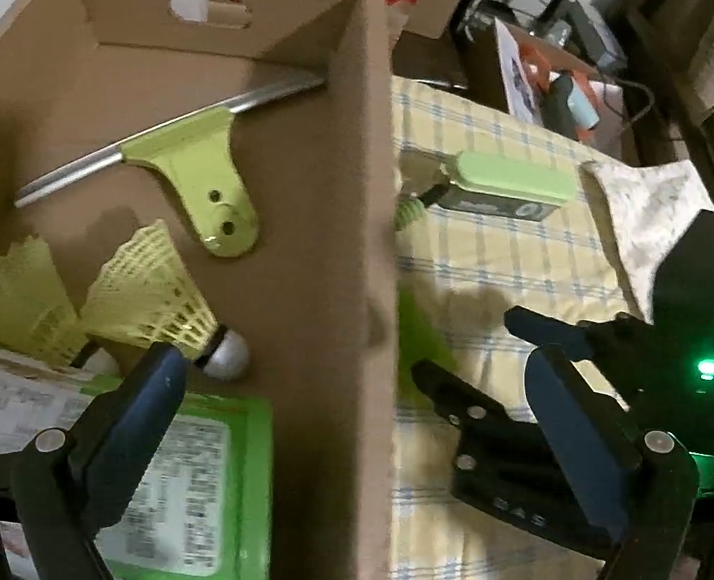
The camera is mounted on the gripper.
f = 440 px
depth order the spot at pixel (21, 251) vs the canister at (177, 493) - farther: the spot at pixel (21, 251)
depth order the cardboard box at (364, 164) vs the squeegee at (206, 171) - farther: the squeegee
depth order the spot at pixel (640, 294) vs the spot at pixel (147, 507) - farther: the spot at pixel (640, 294)
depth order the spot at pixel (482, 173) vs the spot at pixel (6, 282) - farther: the spot at pixel (482, 173)
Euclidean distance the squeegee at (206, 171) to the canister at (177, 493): 17.7 centimeters
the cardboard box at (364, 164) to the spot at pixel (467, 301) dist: 13.5 centimeters
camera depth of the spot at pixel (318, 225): 26.5 centimeters
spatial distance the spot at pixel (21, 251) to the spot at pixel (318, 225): 16.9 centimeters
